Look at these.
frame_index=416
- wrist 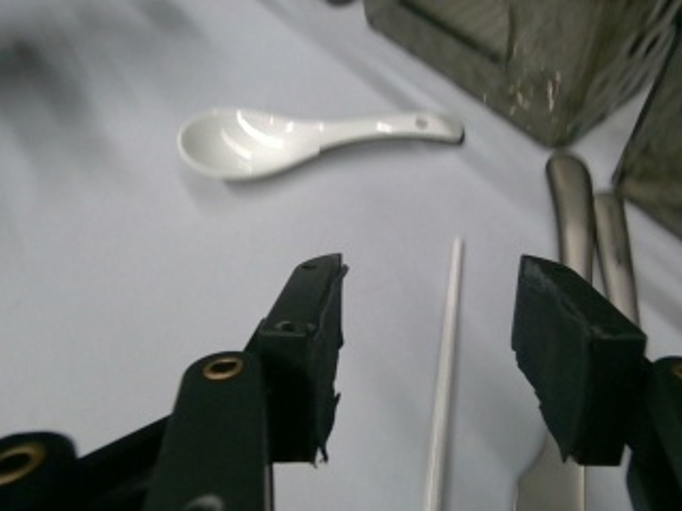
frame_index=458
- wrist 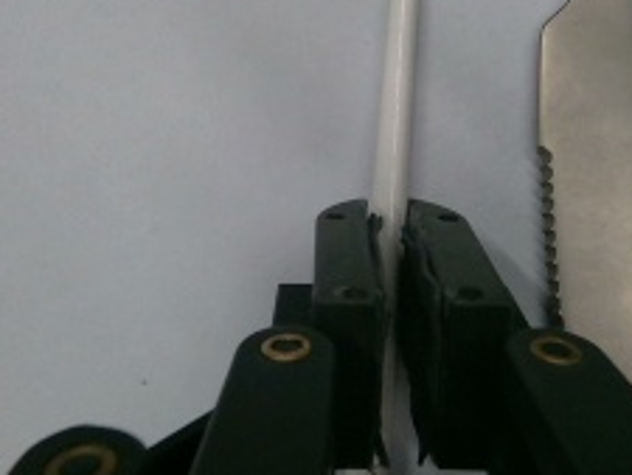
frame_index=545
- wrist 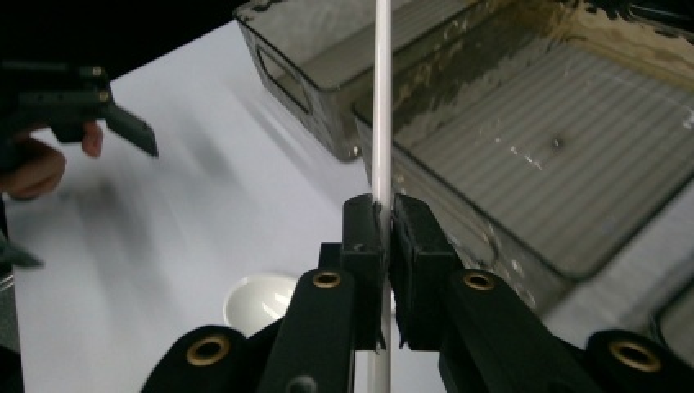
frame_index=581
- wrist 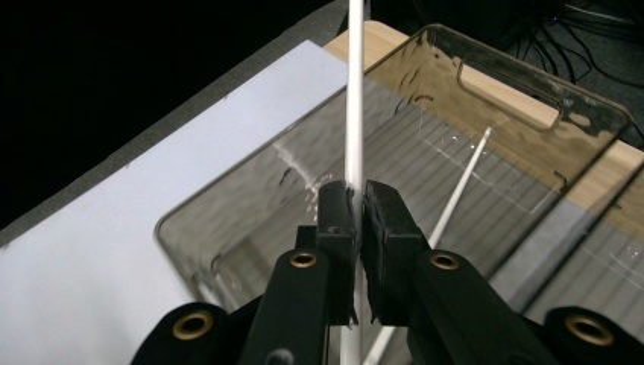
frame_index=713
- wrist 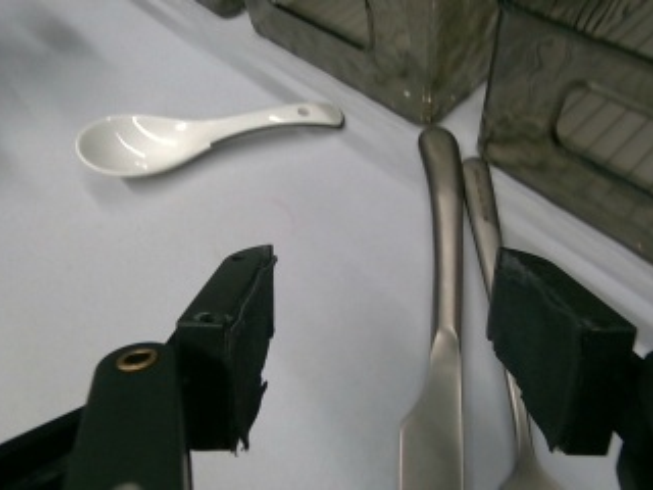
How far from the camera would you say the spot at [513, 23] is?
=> 14.7cm
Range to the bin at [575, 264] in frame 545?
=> 21.6cm
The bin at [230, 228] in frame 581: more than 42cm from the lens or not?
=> No
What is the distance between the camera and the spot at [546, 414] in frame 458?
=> 5.7cm
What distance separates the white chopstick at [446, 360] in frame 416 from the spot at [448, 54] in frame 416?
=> 15.1cm
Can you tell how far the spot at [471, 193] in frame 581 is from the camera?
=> 26.1cm
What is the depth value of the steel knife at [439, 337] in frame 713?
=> 16.6cm
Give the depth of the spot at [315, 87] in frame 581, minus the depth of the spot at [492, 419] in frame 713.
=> 20.3cm
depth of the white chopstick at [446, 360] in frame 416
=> 17.1cm
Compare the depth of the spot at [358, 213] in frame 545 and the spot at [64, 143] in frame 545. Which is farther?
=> The spot at [64, 143] in frame 545
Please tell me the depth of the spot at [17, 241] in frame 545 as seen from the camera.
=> 30.7cm
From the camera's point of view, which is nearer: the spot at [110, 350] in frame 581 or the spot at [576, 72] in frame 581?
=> The spot at [110, 350] in frame 581
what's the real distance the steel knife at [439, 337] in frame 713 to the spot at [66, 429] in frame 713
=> 13.0cm
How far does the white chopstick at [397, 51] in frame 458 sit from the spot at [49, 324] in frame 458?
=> 8.4cm
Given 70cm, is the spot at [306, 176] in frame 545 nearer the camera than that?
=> Yes
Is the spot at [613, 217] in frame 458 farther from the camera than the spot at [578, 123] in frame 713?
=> No
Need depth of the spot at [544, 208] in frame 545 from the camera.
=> 23.9cm
